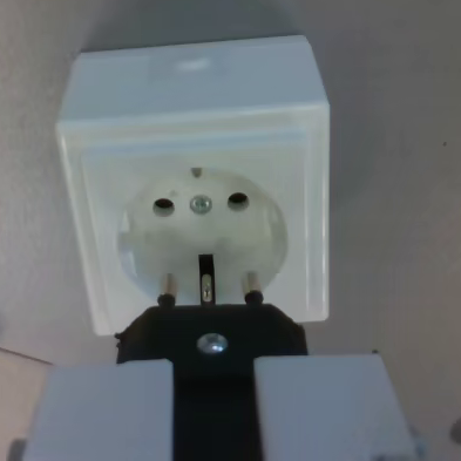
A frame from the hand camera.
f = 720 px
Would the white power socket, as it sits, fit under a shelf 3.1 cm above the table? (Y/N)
N

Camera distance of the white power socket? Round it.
roughly 16 cm

